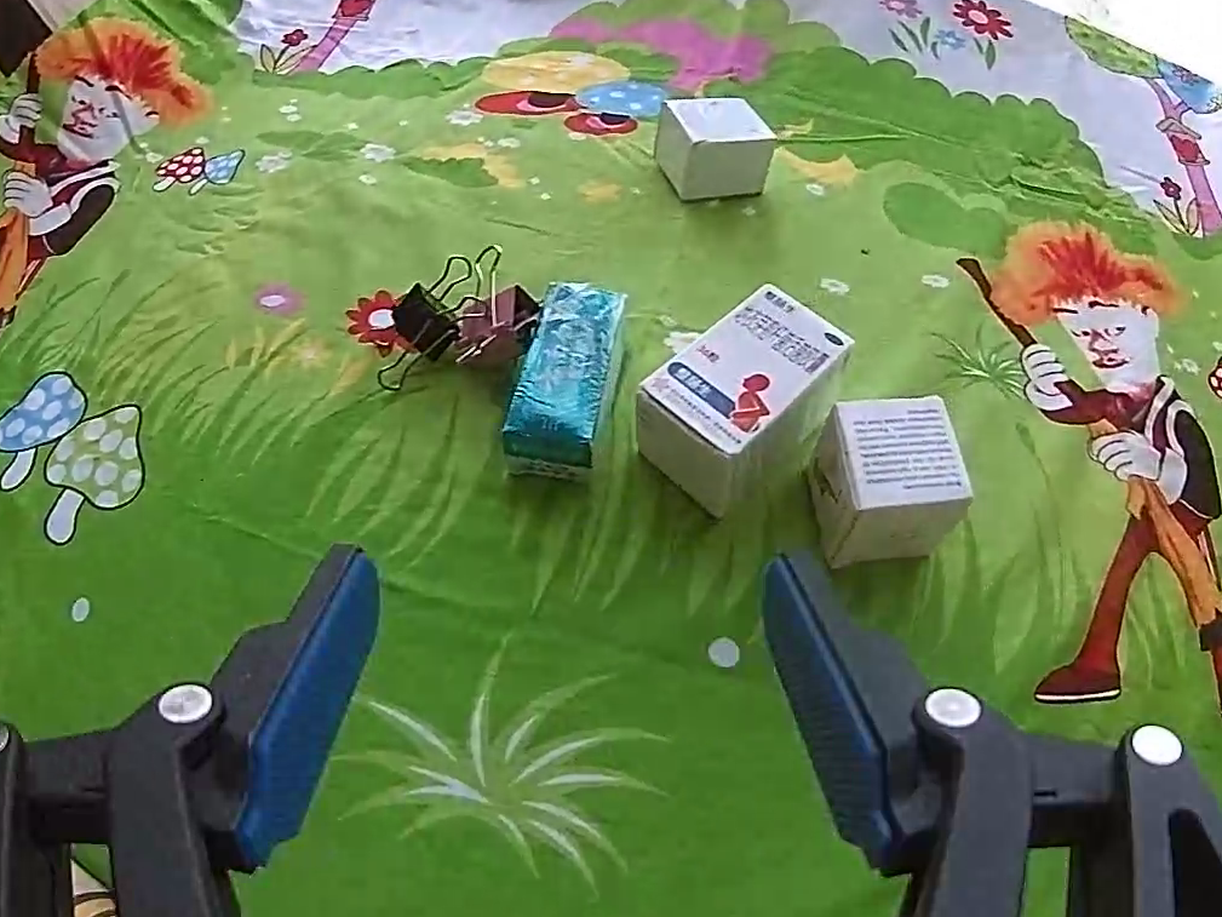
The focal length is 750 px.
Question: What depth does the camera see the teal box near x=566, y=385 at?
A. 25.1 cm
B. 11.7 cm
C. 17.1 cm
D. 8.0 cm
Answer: A

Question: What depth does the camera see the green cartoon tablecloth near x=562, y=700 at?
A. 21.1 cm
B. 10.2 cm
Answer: A

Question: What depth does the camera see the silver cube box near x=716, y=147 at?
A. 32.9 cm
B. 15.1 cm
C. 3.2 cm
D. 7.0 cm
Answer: A

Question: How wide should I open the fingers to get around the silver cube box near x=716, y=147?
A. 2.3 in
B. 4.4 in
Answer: A

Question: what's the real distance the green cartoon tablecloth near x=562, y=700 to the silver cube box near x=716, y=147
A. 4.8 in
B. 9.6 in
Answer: B

